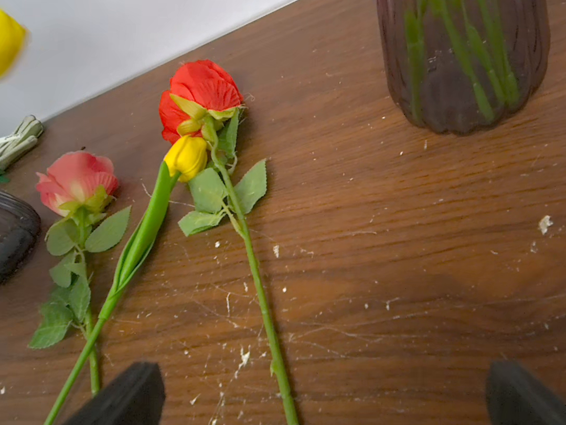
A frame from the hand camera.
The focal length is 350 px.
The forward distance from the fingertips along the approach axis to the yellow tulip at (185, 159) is 0.242 meters.
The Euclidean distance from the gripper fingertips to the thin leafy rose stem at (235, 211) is 0.202 meters.
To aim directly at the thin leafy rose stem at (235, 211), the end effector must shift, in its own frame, down.
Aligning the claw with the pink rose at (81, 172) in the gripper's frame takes 0.236 meters left and 0.070 meters down.
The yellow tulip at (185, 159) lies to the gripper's left.
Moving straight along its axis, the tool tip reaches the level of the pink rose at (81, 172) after 0.269 meters.
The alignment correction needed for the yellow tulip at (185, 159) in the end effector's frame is 0.113 meters left and 0.044 meters down.
